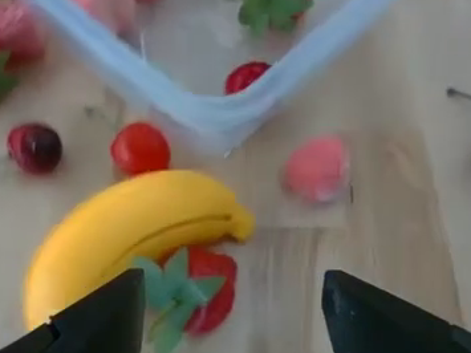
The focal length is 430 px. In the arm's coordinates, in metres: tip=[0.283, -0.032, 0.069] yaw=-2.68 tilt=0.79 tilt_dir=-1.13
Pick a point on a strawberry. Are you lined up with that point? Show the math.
Strawberry: at (195, 292)
Going straight down, the gripper lands at: (222, 325)
Error right in the picture ~ -0.010 m
Error up in the picture ~ 0.009 m
Picture right, in the arm's axes = (cos(yaw), sin(yaw)) = (cos(-2.68), sin(-2.68)) = (-0.895, -0.445)
Picture up, in the arm's axes = (-sin(yaw), cos(yaw)) = (0.445, -0.895)
Move = error right * picture right + error up * picture up = -0.010 * (-0.895, -0.445) + 0.009 * (0.445, -0.895) = (0.013, -0.004) m
Goal = tip + move = (0.283, -0.032) + (0.013, -0.004) = (0.296, -0.036) m
Distance to move = sqrt(0.013**2 + (-0.004)**2) = 0.014 m
Lined up (within 0.02 m)? 0.014 < 0.02, so yes
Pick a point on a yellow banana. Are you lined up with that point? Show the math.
Yellow banana: at (134, 235)
Going straight down, the gripper lands at: (222, 325)
Error right in the picture ~ -0.032 m
Error up in the picture ~ 0.030 m
Picture right, in the arm's axes = (cos(yaw), sin(yaw)) = (cos(-2.68), sin(-2.68)) = (-0.895, -0.445)
Picture up, in the arm's axes = (-sin(yaw), cos(yaw)) = (0.445, -0.895)
Move = error right * picture right + error up * picture up = -0.032 * (-0.895, -0.445) + 0.030 * (0.445, -0.895) = (0.042, -0.013) m
Goal = tip + move = (0.283, -0.032) + (0.042, -0.013) = (0.325, -0.045) m
Distance to move = sqrt(0.042**2 + (-0.013)**2) = 0.044 m
Lined up (within 0.02 m)? 0.044 >= 0.02, so no
